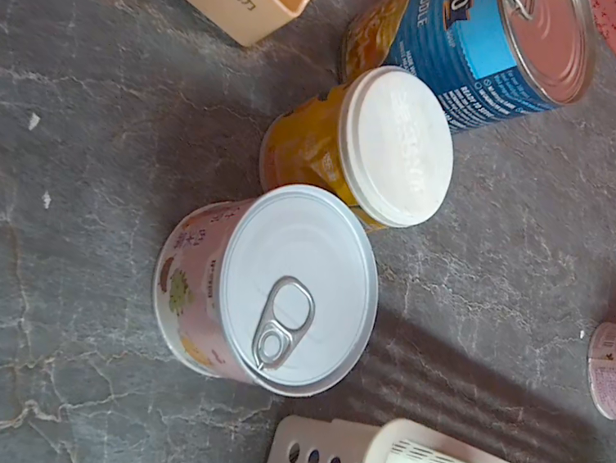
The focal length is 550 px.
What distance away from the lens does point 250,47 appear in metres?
0.28

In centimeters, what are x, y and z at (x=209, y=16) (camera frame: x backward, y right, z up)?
(-26.2, -4.7, 9.7)

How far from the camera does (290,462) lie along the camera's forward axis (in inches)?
9.93

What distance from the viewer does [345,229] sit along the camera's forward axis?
0.23 metres

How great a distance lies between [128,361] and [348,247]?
0.10m

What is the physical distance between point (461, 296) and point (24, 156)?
268 millimetres

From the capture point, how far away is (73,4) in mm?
232

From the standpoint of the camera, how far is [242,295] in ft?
0.66

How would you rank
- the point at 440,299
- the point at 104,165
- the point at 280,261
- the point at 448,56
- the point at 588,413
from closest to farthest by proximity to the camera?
the point at 280,261 < the point at 104,165 < the point at 448,56 < the point at 440,299 < the point at 588,413

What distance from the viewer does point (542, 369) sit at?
16.46 inches

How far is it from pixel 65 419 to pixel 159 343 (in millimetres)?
43

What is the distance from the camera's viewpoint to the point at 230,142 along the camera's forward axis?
27.2cm

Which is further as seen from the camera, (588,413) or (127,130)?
(588,413)

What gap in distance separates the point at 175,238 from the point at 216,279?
5.3cm

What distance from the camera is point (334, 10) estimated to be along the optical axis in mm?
320

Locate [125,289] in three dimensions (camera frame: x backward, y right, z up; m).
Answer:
(-0.237, -0.075, -0.022)

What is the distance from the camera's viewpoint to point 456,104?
27.3 centimetres

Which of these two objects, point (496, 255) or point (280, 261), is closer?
point (280, 261)

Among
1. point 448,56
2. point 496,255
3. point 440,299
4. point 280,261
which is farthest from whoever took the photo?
point 496,255

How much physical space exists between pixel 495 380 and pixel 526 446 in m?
0.06

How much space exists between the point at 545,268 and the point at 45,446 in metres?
0.36

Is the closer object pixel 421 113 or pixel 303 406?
pixel 421 113

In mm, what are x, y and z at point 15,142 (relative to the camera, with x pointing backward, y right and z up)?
(-216, -111, 33)
